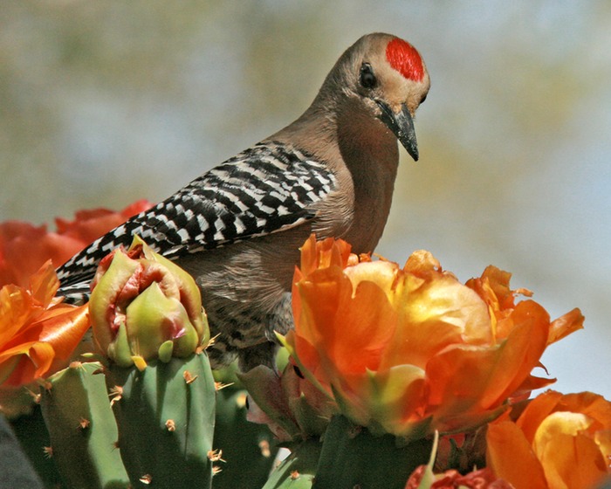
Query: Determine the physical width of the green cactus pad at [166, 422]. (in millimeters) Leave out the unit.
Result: 35
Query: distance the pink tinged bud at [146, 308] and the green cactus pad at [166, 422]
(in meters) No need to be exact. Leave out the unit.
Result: 0.05
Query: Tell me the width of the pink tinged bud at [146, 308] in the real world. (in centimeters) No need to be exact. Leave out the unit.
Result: 4
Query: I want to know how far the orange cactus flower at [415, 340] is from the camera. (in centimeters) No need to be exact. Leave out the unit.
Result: 45
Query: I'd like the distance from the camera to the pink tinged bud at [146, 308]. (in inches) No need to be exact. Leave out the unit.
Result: 18
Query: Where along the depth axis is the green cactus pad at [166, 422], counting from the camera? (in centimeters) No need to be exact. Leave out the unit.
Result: 48
